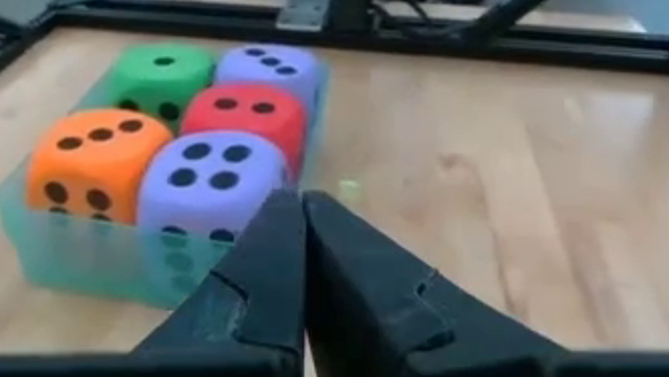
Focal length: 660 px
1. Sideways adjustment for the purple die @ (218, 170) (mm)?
Left 23 mm.
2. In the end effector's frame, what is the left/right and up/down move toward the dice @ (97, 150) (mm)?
Left 100 mm; down 115 mm.
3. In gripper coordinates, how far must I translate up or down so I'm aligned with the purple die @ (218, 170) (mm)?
Down 112 mm.
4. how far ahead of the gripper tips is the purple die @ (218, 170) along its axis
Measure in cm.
24.6 cm.
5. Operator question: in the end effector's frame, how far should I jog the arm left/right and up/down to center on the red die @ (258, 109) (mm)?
Right 3 mm; down 111 mm.
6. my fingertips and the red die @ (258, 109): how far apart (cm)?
35.9 cm.
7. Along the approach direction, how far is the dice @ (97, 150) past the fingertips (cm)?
27.9 cm.
